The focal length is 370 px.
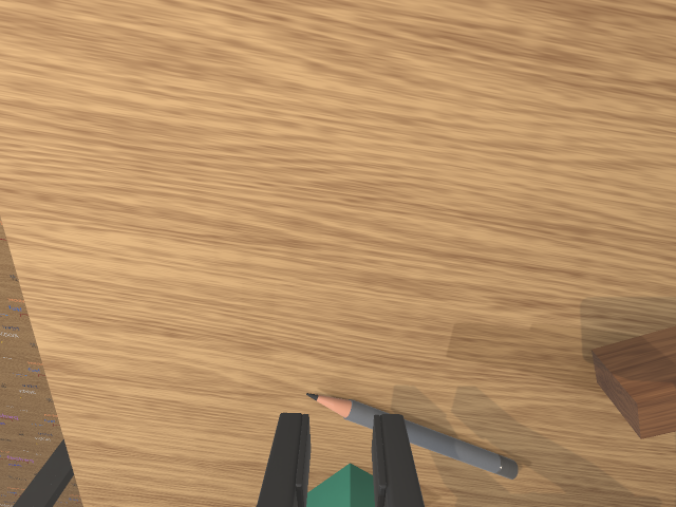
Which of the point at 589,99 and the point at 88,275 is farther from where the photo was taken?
the point at 88,275

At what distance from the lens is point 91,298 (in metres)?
0.17

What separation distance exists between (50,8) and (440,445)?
0.841ft

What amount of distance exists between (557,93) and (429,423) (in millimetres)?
176

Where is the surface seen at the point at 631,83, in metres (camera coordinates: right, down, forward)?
(0.102, -0.059, 0.127)

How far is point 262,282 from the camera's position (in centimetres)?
16.9

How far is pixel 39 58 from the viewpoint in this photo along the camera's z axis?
0.420 feet

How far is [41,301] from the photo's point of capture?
0.18 metres

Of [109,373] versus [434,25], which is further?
[109,373]

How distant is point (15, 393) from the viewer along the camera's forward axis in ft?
4.31

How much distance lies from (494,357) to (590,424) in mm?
80

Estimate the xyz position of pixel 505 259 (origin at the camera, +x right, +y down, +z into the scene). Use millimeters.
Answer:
(73, 3, 160)

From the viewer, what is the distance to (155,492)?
0.25 meters

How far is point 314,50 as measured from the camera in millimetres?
125

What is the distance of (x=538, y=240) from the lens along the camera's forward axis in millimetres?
155

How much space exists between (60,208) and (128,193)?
3.1cm

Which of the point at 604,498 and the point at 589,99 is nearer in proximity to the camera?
the point at 589,99
